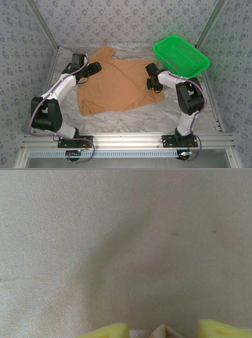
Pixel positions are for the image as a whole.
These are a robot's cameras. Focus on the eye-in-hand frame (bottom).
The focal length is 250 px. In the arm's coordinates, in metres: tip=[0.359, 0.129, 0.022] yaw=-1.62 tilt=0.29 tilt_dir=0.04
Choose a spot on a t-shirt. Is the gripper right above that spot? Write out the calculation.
T-shirt: pixel (160, 213)
Going straight down, the gripper lands at: (163, 333)
Error right in the image ≈ 0.000 m
Error up in the image ≈ 0.045 m
Image right, in the arm's axes = (cos(yaw), sin(yaw)) = (cos(-1.62), sin(-1.62)) = (-0.049, -0.999)
Image up, in the arm's axes = (-sin(yaw), cos(yaw)) = (0.999, -0.049)
Move = error right * image right + error up * image up = 0.000 * (-0.049, -0.999) + 0.045 * (0.999, -0.049) = (0.045, -0.002) m
Goal = tip + move = (0.359, 0.129) + (0.045, -0.002) = (0.404, 0.127) m
Distance to move = sqrt(0.045^2 + (-0.002)^2) = 0.045 m
Lined up (within 0.02 m)? 0.045 >= 0.02, so no
